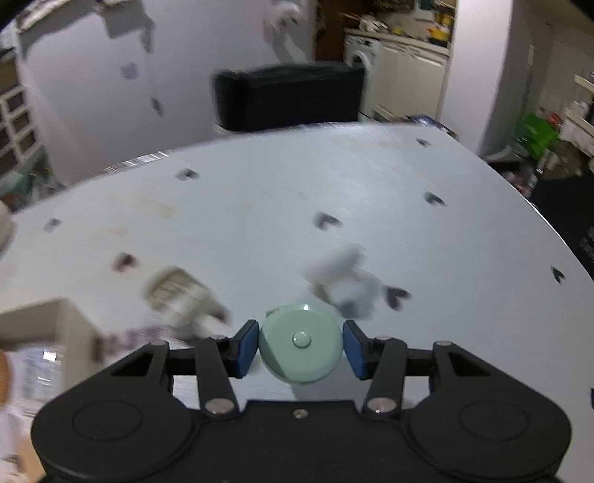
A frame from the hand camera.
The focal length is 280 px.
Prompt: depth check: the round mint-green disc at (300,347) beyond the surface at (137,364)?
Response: Yes

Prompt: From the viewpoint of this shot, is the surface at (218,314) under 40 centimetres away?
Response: Yes

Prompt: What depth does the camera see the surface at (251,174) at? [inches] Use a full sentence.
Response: The distance from the camera to the surface at (251,174) is 14.4 inches.

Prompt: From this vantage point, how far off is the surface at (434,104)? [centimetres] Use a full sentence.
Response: The estimated depth of the surface at (434,104) from the camera is 155.7 centimetres.

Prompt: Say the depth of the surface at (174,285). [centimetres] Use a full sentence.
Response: The surface at (174,285) appears at a camera distance of 22.3 centimetres.

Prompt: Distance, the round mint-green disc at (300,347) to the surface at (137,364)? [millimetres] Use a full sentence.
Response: The surface at (137,364) lies at a distance from the round mint-green disc at (300,347) of about 73 millimetres.

